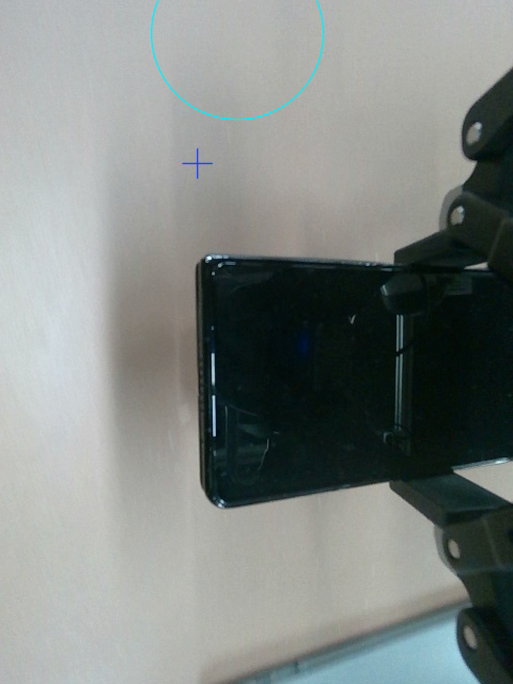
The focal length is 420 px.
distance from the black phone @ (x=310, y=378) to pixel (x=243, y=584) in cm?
14.3 cm
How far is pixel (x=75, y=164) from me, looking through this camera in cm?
17.4 cm
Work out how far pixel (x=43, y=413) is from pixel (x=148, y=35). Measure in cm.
17.2 cm
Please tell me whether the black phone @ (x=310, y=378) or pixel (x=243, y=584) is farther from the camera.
Pixel (x=243, y=584)
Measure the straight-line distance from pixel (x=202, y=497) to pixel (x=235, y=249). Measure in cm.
12.1 cm
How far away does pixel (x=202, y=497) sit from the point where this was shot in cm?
19.9 cm
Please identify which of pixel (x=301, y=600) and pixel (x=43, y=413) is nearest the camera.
Pixel (x=43, y=413)
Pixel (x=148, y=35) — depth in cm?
18.3 cm
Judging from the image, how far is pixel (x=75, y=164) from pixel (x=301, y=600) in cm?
24.3 cm
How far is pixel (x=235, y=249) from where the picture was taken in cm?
20.1 cm
